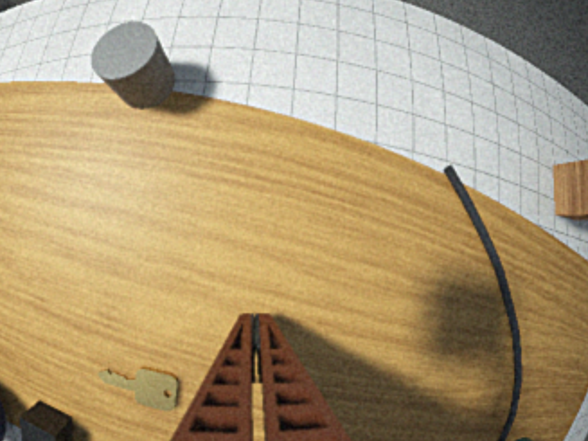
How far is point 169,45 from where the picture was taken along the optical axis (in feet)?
0.40

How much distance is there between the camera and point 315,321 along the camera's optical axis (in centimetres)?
12.6

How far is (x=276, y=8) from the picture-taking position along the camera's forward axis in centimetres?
13.0

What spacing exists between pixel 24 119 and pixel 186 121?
9.1cm

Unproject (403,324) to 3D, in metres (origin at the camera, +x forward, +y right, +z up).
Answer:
(0.132, 0.052, -0.047)

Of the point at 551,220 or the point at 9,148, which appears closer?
the point at 9,148

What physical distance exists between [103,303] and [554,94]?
30.7cm

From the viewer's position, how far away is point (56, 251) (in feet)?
0.36

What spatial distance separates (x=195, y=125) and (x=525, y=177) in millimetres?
180

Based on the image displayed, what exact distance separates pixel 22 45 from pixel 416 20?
0.22 metres

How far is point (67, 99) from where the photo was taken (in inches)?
4.49

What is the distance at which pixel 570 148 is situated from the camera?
6.22 inches

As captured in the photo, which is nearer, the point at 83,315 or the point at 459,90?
the point at 83,315

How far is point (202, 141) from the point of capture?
0.12m

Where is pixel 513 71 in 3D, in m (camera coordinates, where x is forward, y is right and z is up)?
(0.151, 0.143, 0.101)

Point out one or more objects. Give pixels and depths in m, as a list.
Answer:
- key (146,386): 0.112 m
- cylinder (133,65): 0.089 m

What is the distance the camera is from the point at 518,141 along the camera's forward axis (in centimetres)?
14.8
